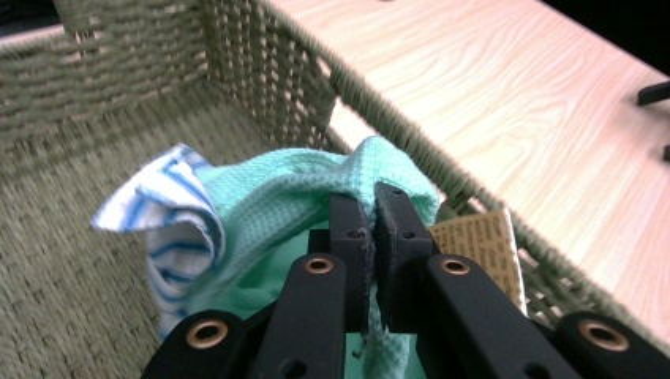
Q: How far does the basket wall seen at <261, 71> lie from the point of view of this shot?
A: 9.4 inches
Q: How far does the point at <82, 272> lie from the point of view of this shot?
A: 8.0 inches
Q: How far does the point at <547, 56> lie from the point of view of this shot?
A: 18.2 inches
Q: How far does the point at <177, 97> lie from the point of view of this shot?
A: 11.4 inches
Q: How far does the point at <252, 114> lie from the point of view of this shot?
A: 11.3 inches
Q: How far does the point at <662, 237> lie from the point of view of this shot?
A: 12.5 inches
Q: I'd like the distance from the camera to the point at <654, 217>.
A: 13.0 inches
